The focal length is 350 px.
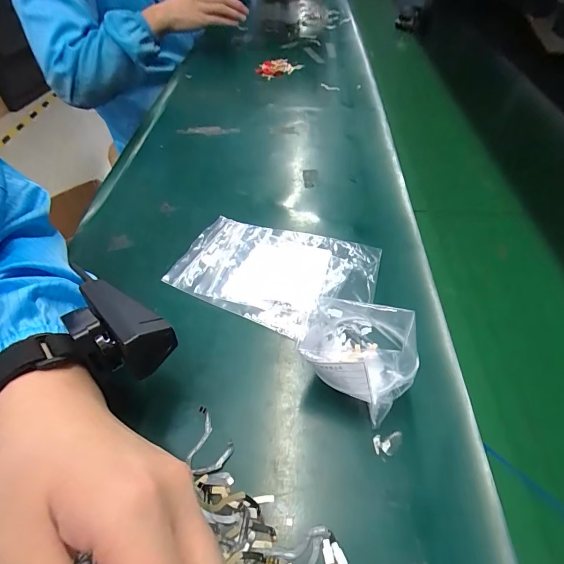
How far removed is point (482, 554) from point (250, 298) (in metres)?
0.219

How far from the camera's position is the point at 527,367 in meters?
0.267

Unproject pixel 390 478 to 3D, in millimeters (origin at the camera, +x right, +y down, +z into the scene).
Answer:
(66, 120, 213)

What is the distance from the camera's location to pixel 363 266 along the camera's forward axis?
1.056ft

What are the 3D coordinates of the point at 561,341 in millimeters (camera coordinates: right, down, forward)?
(227, 48, 283)

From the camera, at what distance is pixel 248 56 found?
2.322ft

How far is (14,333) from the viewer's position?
0.656ft

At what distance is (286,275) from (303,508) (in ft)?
0.579

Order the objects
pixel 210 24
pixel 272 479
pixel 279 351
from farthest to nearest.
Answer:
1. pixel 210 24
2. pixel 279 351
3. pixel 272 479

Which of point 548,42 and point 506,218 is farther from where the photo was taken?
point 548,42

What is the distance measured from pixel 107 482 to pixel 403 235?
30.5cm

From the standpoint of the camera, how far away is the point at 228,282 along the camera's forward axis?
1.022ft

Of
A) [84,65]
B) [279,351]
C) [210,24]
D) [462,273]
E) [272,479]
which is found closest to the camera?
[272,479]

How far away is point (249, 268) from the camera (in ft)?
1.055

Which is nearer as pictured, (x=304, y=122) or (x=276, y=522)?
(x=276, y=522)

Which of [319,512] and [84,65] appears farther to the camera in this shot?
[84,65]

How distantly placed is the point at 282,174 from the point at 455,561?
38.1 centimetres

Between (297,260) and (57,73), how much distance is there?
652 millimetres

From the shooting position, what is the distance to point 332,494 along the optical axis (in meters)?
0.209

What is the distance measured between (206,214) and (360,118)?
0.288 metres

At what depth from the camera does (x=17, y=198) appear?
28.9 centimetres

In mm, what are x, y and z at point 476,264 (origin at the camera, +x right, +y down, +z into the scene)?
(189, -17, 340)

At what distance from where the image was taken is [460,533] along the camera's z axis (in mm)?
193
